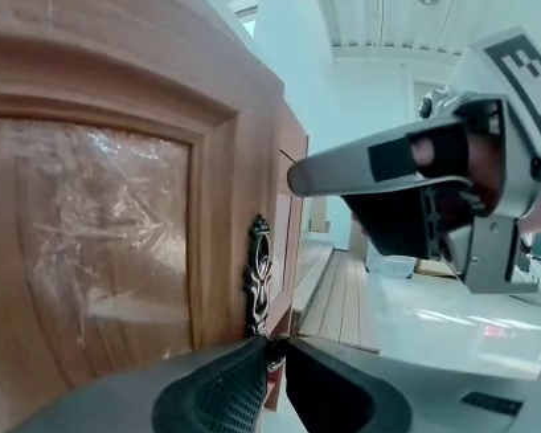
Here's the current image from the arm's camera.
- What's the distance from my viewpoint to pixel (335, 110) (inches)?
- Depth: 105.5 in.
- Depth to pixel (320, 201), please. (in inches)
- Pixel (320, 201) sits about 110.9 in away.
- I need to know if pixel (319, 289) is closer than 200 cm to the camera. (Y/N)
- Y
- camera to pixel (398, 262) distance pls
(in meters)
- Somewhere near 1.956 m.
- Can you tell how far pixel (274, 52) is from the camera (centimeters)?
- I'd say 294.5 cm.
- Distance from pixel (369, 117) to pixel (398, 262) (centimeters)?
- Close to 198.4 cm.
